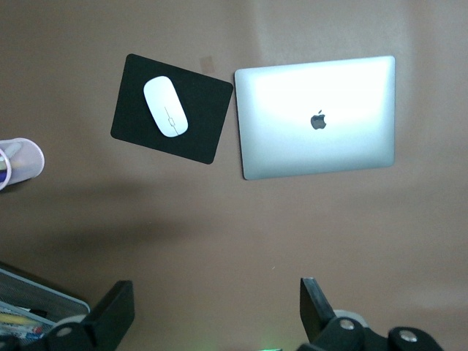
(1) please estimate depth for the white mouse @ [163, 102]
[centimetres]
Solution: 51.8
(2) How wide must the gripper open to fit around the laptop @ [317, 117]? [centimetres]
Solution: 20.9
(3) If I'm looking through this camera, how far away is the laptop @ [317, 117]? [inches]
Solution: 21.4
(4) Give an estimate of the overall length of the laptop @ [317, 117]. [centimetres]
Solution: 30.2
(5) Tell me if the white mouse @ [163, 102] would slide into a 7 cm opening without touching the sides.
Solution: Yes
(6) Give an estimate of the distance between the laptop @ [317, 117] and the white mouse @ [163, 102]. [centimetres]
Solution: 29.2
